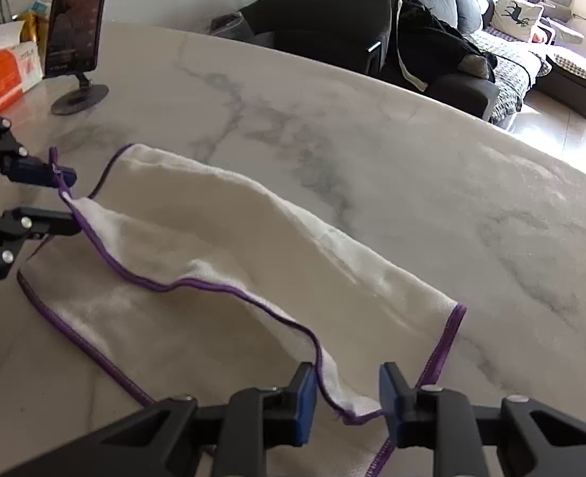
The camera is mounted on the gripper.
Please report the distance between the lens and the spot at pixel [122, 189].
=> 0.281 m.
Is the stand @ [80, 100] less than 0.2 m away from where the picture was taken?
=> No.
Camera distance of the spot at pixel [212, 340]?
=> 0.215 m.
depth check: the spot at pixel [196, 307] beyond the spot at pixel [346, 154]?
=> No.
Depth of the spot at pixel [362, 163] from the viewer?
=> 0.347 m.
The spot at pixel [212, 340] and the stand @ [80, 100]: distance?
=> 0.407 m.
